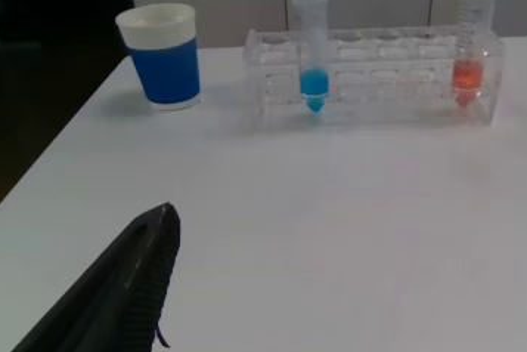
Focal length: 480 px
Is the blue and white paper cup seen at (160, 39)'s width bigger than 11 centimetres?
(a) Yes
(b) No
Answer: b
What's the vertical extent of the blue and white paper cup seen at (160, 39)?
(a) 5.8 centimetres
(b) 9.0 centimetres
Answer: b
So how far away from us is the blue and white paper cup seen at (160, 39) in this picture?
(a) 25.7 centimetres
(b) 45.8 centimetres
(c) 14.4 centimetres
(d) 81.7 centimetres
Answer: b
